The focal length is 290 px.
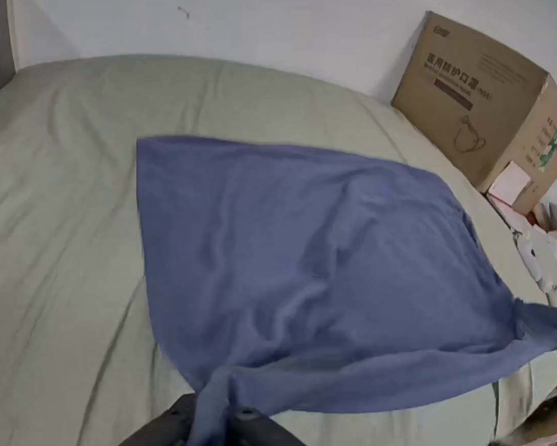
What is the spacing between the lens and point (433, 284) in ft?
1.247

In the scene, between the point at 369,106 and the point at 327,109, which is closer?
the point at 327,109

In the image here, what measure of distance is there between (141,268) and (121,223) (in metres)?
0.068

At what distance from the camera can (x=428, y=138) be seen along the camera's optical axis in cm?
106.9

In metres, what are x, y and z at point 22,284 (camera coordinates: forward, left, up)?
(0.193, 0.238, -0.049)

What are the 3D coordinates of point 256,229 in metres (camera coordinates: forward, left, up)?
(0.341, 0.025, -0.008)

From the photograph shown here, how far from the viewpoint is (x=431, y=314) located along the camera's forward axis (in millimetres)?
337

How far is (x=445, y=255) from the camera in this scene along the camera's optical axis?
44.5 centimetres

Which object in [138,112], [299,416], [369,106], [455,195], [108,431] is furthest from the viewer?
[369,106]

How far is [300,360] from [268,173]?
282 millimetres

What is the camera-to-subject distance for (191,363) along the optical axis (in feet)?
0.662

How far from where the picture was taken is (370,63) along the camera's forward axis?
111.5 cm

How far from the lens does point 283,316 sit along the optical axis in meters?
0.260

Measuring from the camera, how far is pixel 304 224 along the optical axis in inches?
14.76

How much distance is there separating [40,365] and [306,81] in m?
1.097

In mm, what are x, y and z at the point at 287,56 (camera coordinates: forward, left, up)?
(1013, -66, 634)

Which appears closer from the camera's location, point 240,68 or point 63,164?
point 63,164

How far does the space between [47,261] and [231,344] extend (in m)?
0.201

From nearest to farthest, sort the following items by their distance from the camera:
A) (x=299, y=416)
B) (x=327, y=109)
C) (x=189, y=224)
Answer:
(x=299, y=416) → (x=189, y=224) → (x=327, y=109)

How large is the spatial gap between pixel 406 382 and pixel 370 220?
9.33 inches

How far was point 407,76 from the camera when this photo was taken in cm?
116.3

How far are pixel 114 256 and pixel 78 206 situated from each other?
0.094m

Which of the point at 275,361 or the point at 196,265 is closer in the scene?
the point at 275,361
